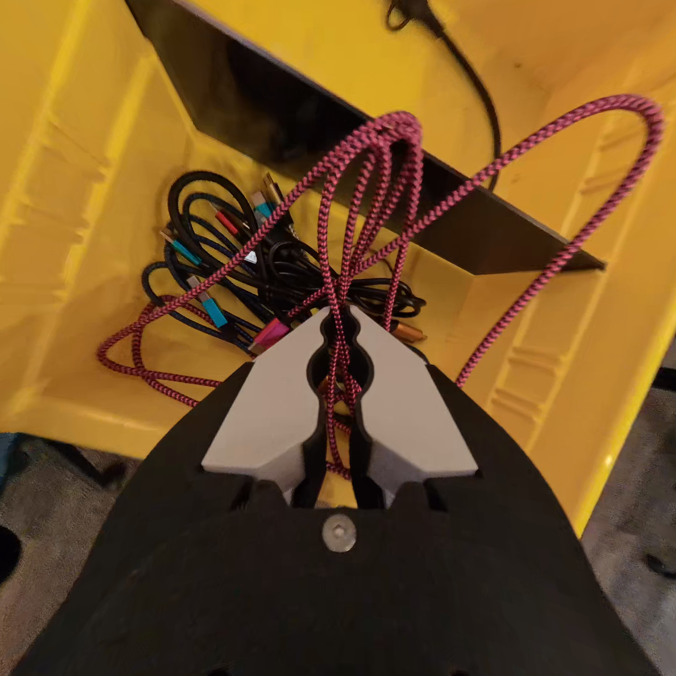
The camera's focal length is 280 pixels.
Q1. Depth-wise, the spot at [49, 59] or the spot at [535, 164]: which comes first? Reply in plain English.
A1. The spot at [49, 59], it seems.

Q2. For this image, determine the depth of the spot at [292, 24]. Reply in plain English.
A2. The depth is 15.1 centimetres.

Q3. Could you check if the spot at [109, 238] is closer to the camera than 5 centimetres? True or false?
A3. false

